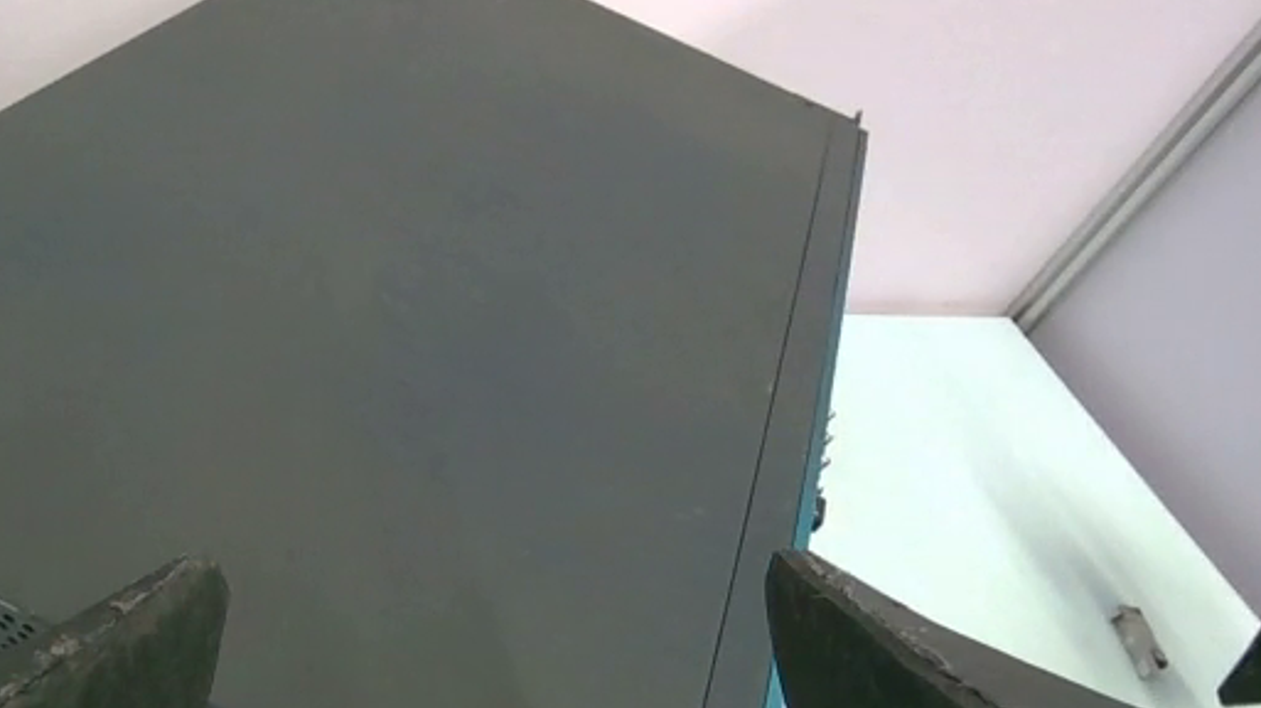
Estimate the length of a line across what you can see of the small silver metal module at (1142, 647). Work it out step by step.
Real span ≈ 5.9 cm
Edges: (1119, 604), (1157, 673)
Span in pixels = sqrt((1157 - 1119)^2 + (673 - 604)^2) = 79 px
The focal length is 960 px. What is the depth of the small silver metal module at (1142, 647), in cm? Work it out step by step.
Distance from the camera = focal length * real span / span in pixels = 960 * 5.9 / 79 = 71.7 cm
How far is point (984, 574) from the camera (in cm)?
76.6
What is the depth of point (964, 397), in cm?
91.7
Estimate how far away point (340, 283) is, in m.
0.307
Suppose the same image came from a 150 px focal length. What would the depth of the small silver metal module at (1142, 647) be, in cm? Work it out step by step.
Distance from the camera = focal length * real span / span in pixels = 150 * 5.9 / 79 = 11.2 cm
